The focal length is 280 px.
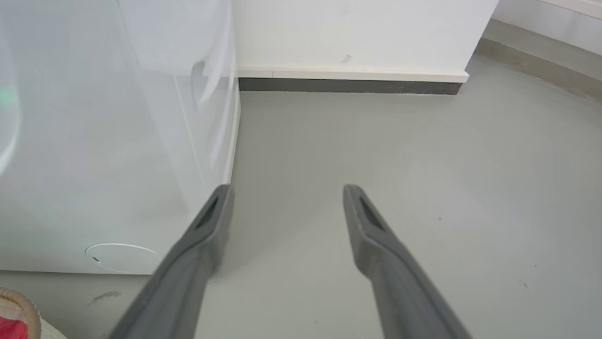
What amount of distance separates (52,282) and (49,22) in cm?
47.1

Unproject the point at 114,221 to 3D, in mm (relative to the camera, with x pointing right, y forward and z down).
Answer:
(-215, 302, 60)

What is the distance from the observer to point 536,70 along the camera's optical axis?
1059mm

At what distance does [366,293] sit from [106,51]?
47.4cm

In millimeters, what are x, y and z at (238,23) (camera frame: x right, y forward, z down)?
(-165, 731, -386)

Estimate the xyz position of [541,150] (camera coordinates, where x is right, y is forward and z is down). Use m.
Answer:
(0.632, 0.753, -0.050)

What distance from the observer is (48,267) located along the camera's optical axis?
38.9 cm

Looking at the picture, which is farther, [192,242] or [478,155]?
[478,155]

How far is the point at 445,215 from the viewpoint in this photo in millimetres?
588

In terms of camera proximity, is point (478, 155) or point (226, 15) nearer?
point (226, 15)

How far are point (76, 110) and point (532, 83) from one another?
129.6 centimetres

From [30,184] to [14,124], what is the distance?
65 millimetres

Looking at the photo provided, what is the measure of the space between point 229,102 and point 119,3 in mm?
421

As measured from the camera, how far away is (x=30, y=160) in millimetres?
224

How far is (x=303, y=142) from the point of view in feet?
2.364

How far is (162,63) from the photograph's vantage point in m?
0.216

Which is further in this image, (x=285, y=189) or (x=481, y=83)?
(x=481, y=83)

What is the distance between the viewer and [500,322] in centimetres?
44.7

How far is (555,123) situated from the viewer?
0.846 meters

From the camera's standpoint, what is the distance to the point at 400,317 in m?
0.066

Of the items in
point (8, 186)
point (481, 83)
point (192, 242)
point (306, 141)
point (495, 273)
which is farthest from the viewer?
point (481, 83)

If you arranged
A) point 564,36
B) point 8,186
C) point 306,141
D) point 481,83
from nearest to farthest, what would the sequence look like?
point 8,186 → point 306,141 → point 481,83 → point 564,36

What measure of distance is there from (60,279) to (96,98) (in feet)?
1.385
